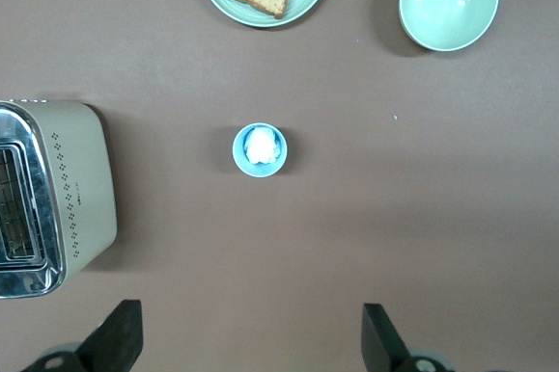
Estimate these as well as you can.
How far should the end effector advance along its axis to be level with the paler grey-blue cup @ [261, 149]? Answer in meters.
Approximately 0.414 meters.
